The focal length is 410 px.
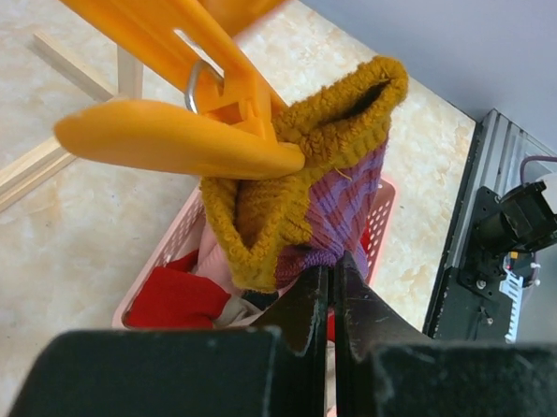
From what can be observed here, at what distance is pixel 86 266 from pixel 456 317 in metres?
0.46

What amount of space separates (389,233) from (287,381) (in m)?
0.55

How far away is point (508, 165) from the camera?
0.71 metres

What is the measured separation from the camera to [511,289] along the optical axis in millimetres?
581

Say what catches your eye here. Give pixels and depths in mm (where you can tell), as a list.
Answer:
- purple-striped sock (345, 207): 126 mm
- orange clip (182, 141)

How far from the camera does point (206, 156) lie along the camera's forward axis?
0.09m

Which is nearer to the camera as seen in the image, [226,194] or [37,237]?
[226,194]

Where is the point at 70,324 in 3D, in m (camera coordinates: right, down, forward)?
(-0.195, 0.111, 0.411)

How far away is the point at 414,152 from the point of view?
652mm

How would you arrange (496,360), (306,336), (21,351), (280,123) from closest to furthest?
(496,360), (306,336), (280,123), (21,351)

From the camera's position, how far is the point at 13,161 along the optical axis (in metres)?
0.46

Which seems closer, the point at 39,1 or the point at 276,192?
the point at 276,192

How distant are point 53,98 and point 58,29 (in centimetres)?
11.1

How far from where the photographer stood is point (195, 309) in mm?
384

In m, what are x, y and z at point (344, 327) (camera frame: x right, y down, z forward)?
(0.013, 0.023, 0.079)

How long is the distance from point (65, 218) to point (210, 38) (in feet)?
1.35

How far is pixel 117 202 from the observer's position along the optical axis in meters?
0.47

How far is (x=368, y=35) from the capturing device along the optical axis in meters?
0.76
